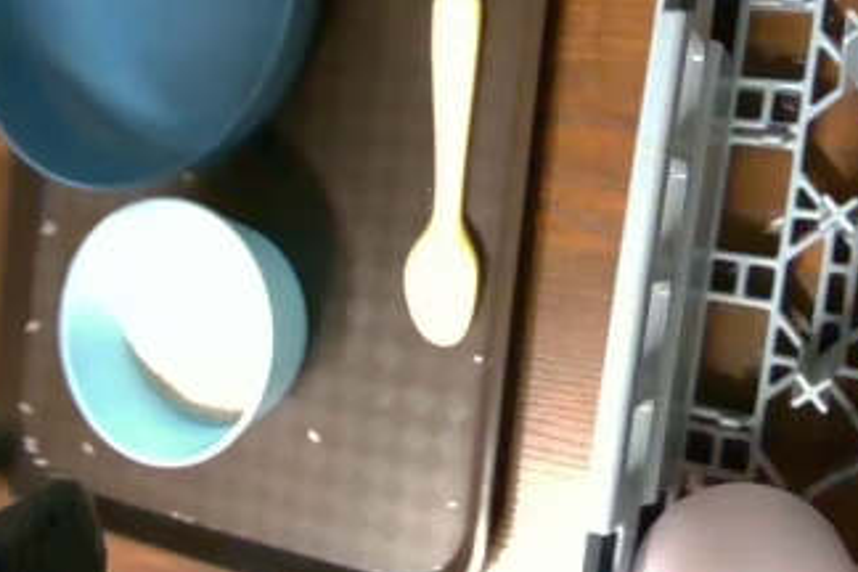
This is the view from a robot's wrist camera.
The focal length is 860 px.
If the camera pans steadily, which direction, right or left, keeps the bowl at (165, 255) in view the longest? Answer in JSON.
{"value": "left"}

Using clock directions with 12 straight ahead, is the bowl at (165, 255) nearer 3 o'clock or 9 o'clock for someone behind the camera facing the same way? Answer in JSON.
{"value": "9 o'clock"}

